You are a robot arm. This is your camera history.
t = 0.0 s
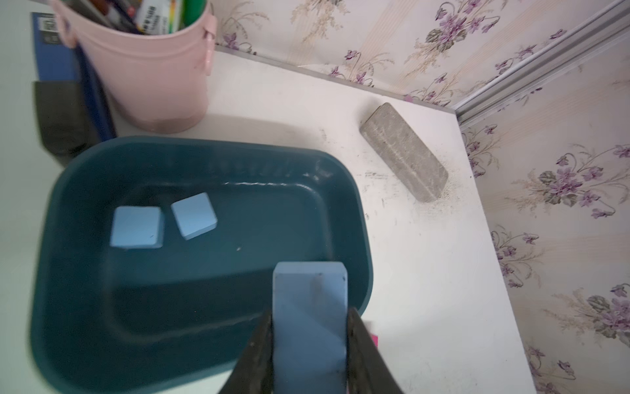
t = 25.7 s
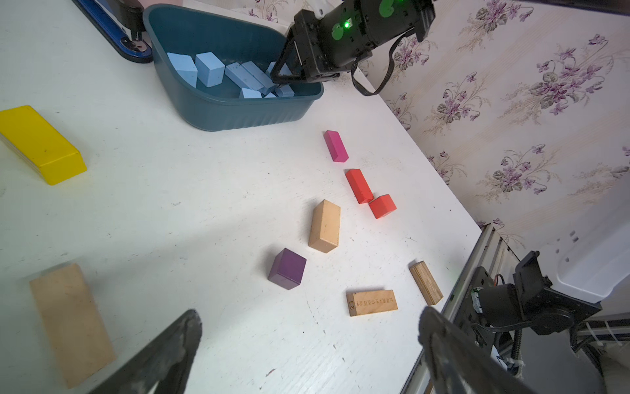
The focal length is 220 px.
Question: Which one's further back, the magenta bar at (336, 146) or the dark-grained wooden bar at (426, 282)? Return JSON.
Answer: {"estimate": "magenta bar"}

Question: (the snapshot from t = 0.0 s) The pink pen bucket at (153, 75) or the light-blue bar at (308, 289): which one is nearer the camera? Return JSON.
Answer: {"estimate": "light-blue bar"}

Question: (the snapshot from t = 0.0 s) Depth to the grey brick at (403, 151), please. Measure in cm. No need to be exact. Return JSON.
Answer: {"estimate_cm": 34}

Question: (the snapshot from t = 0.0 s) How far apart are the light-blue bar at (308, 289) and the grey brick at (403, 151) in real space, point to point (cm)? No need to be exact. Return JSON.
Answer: {"estimate_cm": 31}

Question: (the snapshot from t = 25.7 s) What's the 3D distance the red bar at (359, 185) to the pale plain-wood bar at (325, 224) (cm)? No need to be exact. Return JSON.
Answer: {"estimate_cm": 13}

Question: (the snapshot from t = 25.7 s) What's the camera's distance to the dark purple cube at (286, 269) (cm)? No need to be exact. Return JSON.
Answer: {"estimate_cm": 24}

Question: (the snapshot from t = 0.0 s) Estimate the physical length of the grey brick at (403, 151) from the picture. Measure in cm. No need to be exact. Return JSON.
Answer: {"estimate_cm": 16}

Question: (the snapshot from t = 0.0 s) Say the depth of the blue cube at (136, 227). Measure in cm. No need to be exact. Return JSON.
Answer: {"estimate_cm": 18}

